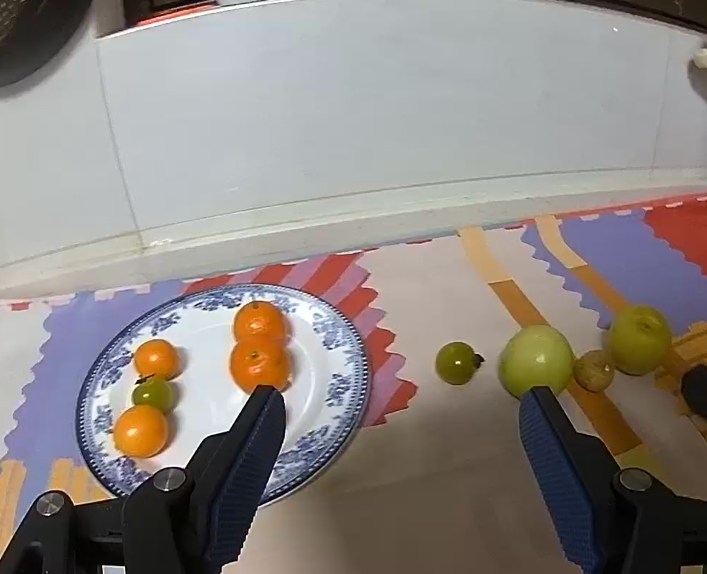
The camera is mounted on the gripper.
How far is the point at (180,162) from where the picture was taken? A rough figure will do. ~36 centimeters
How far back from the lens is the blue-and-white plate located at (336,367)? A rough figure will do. ~30 centimeters
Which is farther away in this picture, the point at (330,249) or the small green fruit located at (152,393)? the point at (330,249)
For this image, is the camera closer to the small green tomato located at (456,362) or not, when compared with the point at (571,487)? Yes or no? no
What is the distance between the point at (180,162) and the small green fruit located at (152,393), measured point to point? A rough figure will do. ~20 centimeters
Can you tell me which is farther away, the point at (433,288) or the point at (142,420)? the point at (433,288)
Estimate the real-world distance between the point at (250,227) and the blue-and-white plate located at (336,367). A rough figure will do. ~18 centimeters
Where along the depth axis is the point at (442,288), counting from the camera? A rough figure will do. ~38 centimeters
